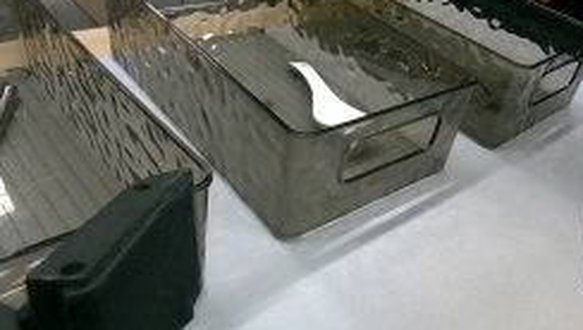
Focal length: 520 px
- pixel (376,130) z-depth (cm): 28.7
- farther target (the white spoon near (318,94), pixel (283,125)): white spoon near (318,94)
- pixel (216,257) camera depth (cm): 29.1
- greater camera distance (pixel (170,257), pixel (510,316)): pixel (510,316)
